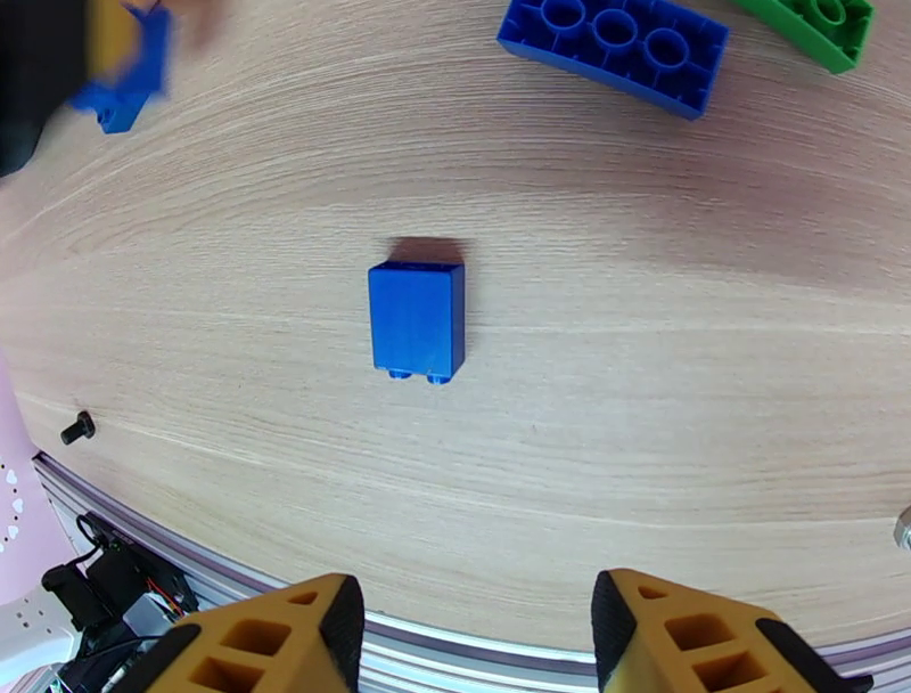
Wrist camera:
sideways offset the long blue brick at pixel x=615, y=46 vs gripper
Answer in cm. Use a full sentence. Relative to the jaws, the side-to-side position of the long blue brick at pixel x=615, y=46 is 4 centimeters right.
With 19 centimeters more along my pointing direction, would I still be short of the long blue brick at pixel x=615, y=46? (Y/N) N.
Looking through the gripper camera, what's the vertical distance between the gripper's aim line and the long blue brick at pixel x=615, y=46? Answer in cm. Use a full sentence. In the gripper's frame, the long blue brick at pixel x=615, y=46's up/down displacement from the approach line is 11 centimeters up.
